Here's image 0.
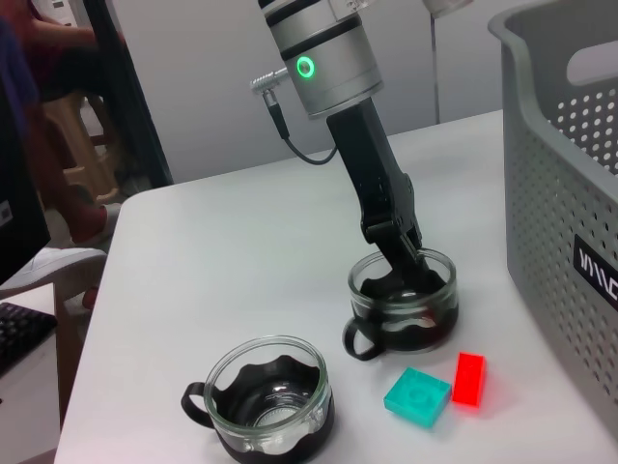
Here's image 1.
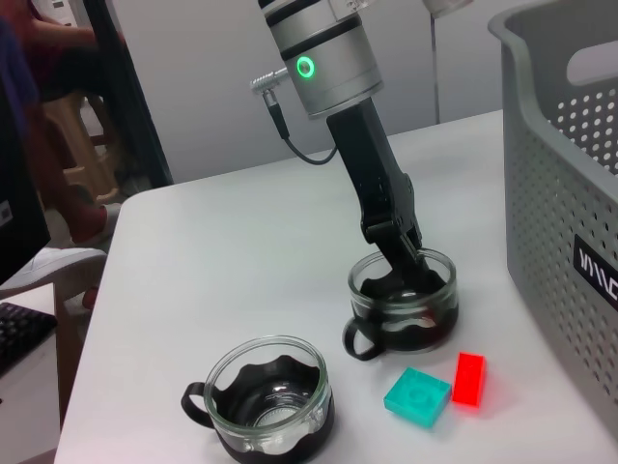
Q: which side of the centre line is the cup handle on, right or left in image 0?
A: Left.
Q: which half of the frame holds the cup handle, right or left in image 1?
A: Left.
